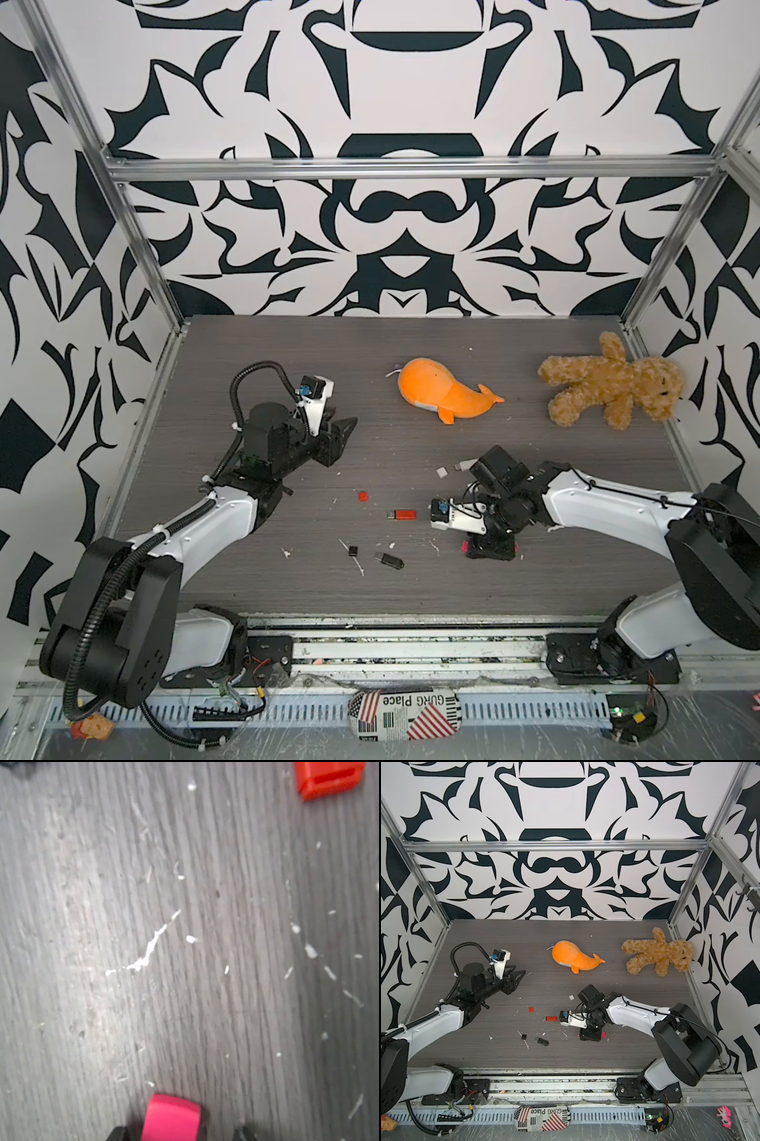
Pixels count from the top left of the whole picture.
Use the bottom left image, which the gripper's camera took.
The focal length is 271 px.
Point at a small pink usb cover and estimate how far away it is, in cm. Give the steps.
Pixel: (169, 1129)
Edge pixels: (144, 1120), (198, 1135)
Size in the image = sqrt((198 - 144)^2 + (1135 - 1120)^2) = 56 px
Real size: about 1.8 cm
Depth = focal length * real size / size in the image = 271 * 1.8 / 56 = 8.7 cm
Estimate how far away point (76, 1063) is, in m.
0.096
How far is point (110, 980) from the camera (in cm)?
9.2
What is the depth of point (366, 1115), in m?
0.090
